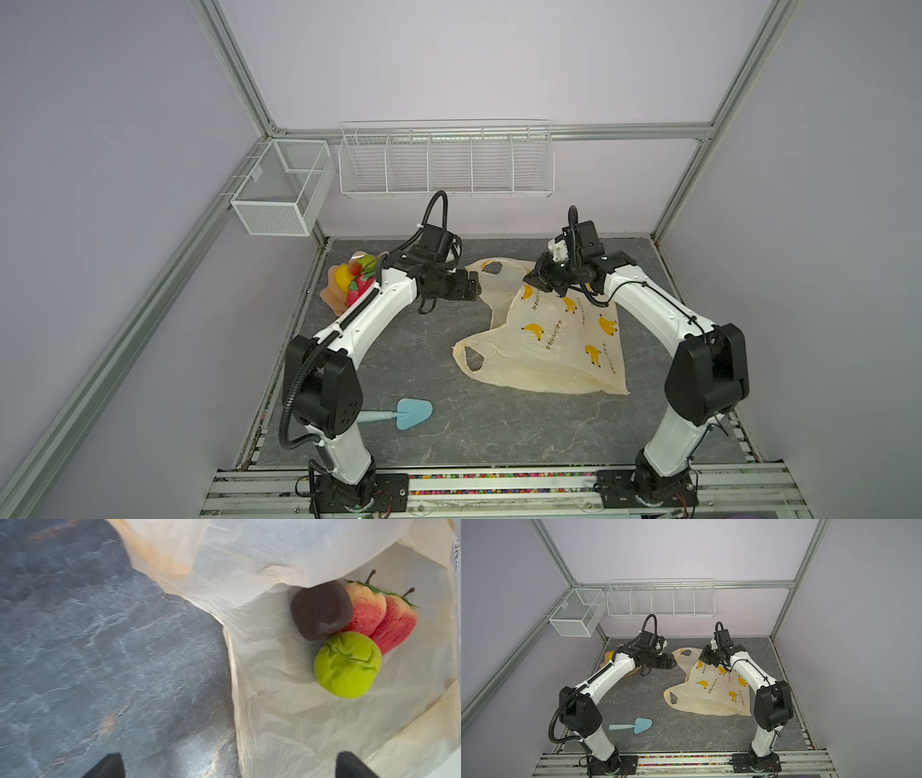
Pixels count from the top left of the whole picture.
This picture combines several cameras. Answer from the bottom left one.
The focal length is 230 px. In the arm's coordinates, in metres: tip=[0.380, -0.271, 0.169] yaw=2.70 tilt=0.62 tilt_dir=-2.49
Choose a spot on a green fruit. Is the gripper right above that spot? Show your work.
Green fruit: at (348, 664)
Where the gripper would land: (176, 700)
Error right in the picture ≈ 0.168 m
Error up in the picture ≈ 0.033 m
Picture right, in the arm's axes = (cos(yaw), sin(yaw)) = (cos(2.70), sin(2.70)) = (-0.904, 0.427)
Picture up, in the arm's axes = (-sin(yaw), cos(yaw)) = (-0.427, -0.904)
Move = error right · picture right + error up · picture up = 0.168 · (-0.904, 0.427) + 0.033 · (-0.427, -0.904) = (-0.166, 0.042) m
New position = tip + move = (0.380, -0.271) + (-0.166, 0.042) = (0.214, -0.229) m
Distance to move = √((-0.166)² + 0.042²) = 0.171 m
Lined up (within 0.02 m)? 0.171 ≥ 0.02, so no
